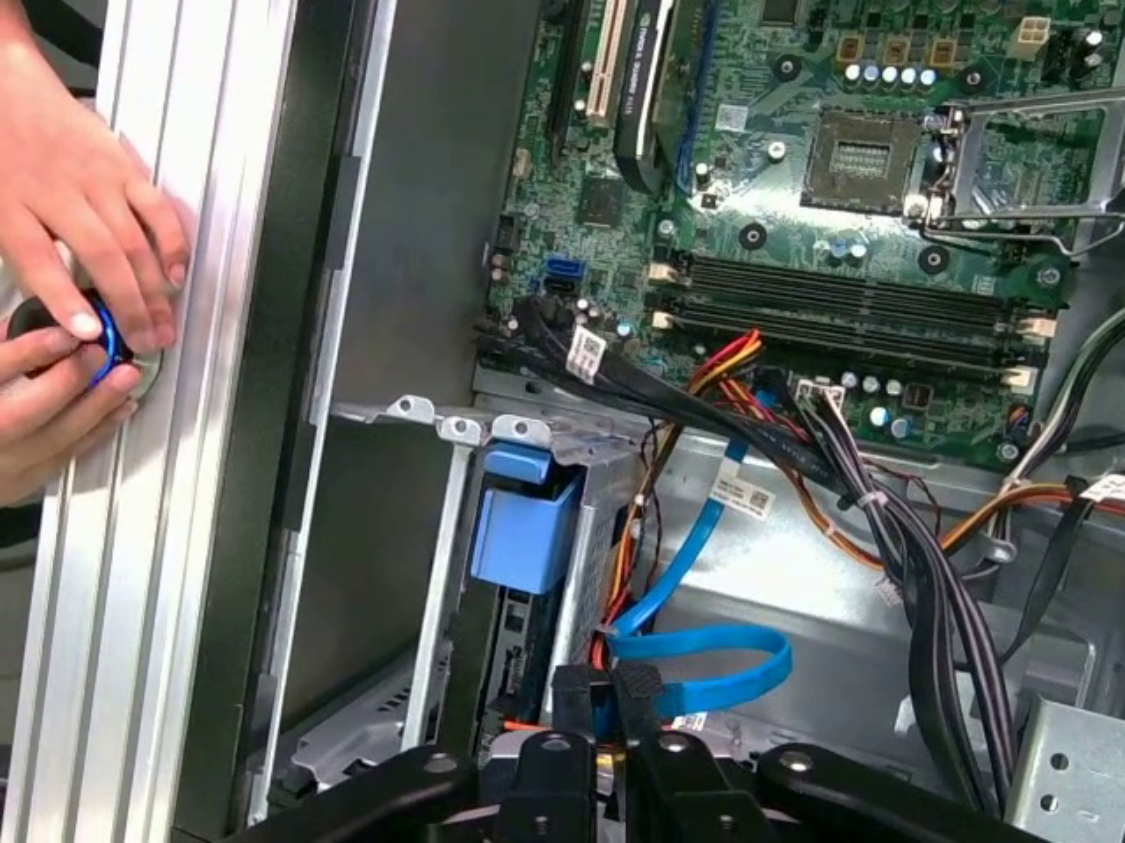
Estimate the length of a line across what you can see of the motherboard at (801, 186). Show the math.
Real span: about 24.7 cm
Edges: (521, 129), (1089, 246)
Span in pixels = sqrt((1089 - 521)^2 + (246 - 129)^2) = 580 px
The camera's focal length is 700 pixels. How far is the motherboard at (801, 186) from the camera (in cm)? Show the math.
Depth = focal length * real span / span in pixels = 700 * 24.7 / 580 = 29.8 cm
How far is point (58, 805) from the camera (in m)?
0.453
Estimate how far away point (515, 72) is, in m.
0.325
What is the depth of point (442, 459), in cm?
34.4
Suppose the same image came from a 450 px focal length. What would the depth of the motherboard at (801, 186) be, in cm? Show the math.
Depth = focal length * real span / span in pixels = 450 * 24.7 / 580 = 19.2 cm
